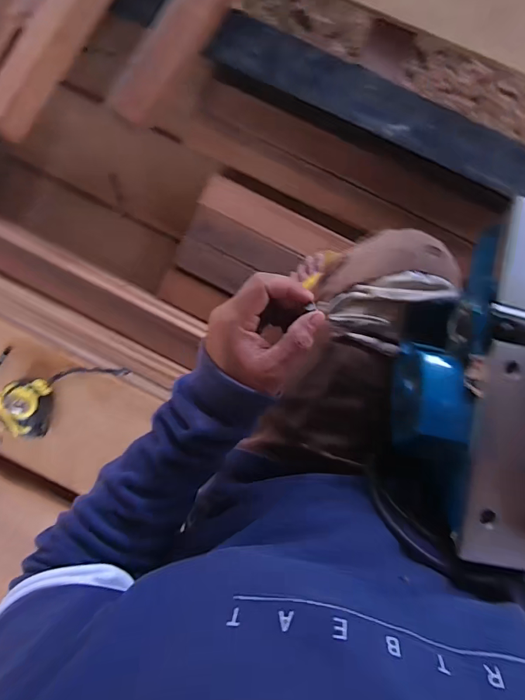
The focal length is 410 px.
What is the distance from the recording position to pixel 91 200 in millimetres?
986

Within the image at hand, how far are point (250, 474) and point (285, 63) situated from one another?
31.21 inches

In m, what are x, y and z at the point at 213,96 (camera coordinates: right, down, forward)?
(-0.102, -0.525, 0.859)

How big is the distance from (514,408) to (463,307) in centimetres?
8.9

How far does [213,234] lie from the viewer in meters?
0.879

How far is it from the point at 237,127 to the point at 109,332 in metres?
0.517

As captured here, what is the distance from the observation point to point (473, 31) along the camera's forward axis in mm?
800

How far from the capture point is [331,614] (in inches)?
8.71

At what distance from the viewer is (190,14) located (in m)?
0.676

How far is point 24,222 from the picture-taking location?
3.048 feet

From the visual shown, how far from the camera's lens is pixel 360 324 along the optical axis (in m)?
0.390

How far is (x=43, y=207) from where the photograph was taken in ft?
3.090

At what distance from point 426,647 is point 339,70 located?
2.965ft

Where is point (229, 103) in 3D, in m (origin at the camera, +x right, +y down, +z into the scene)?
(-0.069, -0.515, 0.868)

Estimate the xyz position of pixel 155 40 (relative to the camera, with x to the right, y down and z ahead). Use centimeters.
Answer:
(-16.8, -48.6, 65.5)

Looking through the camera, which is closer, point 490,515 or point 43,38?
point 490,515

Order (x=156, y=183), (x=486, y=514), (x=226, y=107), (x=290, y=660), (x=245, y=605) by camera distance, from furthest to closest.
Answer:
(x=156, y=183) → (x=226, y=107) → (x=486, y=514) → (x=245, y=605) → (x=290, y=660)

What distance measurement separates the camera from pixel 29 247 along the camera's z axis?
2.717 feet

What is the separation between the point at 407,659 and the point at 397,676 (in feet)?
0.037

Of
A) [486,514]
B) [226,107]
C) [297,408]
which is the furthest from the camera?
[226,107]

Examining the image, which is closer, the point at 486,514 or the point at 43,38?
the point at 486,514

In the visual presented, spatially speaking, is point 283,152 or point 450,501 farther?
point 283,152

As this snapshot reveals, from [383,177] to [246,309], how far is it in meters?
0.723
